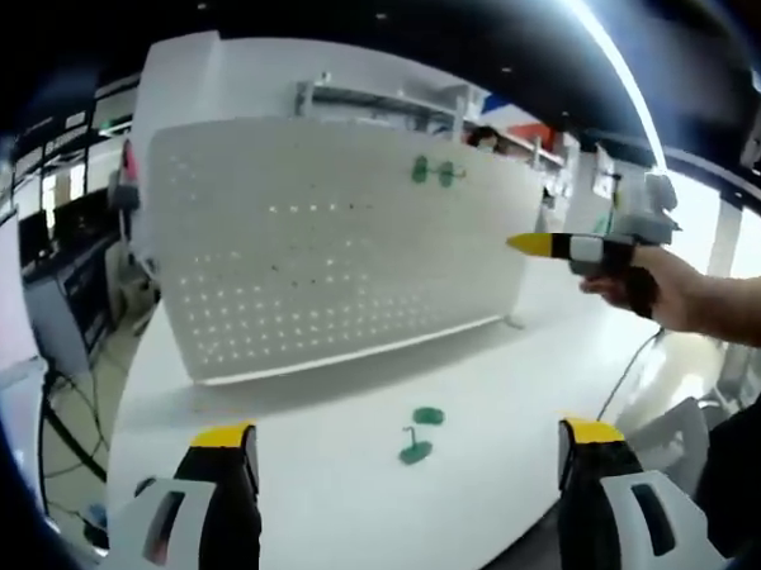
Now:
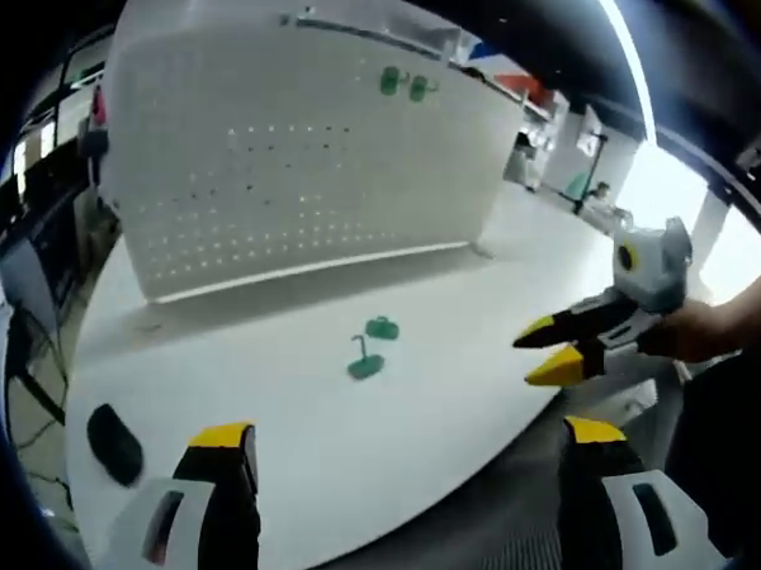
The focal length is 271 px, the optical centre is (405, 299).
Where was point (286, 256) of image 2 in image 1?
[331, 346]
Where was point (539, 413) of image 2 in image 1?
hidden
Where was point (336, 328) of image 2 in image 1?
[385, 417]
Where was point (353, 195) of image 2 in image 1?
[393, 286]
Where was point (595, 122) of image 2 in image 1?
[607, 161]
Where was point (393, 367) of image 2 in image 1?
[441, 452]
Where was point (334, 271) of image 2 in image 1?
[377, 358]
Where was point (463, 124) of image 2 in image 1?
[491, 203]
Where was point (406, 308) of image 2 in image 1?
[451, 393]
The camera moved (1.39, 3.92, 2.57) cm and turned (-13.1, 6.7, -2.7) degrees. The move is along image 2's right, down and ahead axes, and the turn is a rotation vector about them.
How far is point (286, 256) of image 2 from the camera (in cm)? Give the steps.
Same point in image 1: (331, 346)
Lens distortion: too large to triangulate
Depth: about 38.7 cm
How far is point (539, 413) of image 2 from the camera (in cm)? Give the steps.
Same point in image 1: hidden, so can't triangulate
Depth: about 30.4 cm
